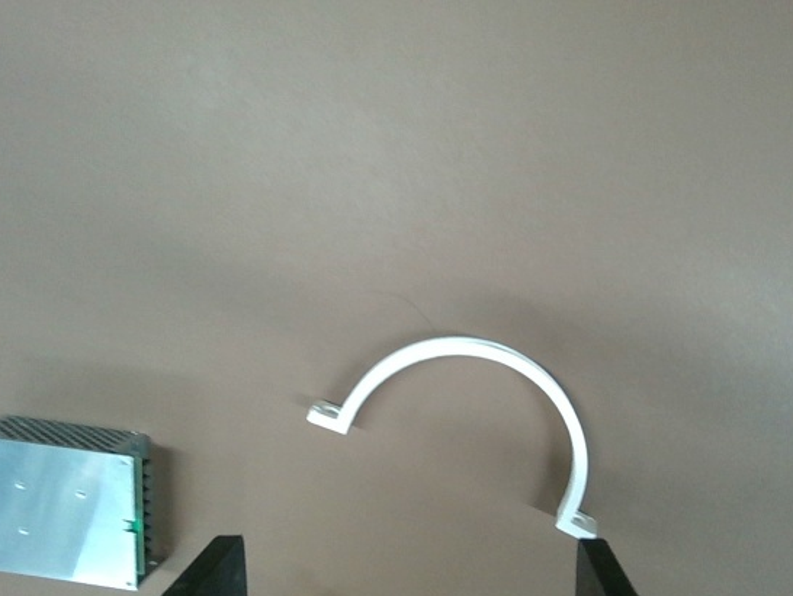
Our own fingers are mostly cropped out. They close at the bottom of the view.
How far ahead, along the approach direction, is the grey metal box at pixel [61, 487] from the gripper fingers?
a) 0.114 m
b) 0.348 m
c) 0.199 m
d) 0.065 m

c

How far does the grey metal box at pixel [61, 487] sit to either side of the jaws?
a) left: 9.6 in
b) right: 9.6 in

a

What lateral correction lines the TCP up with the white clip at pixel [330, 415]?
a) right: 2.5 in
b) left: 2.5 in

b

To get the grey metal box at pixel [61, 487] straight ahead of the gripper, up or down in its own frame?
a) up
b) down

b

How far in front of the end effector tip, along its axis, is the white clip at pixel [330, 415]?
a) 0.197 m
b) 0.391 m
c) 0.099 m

a

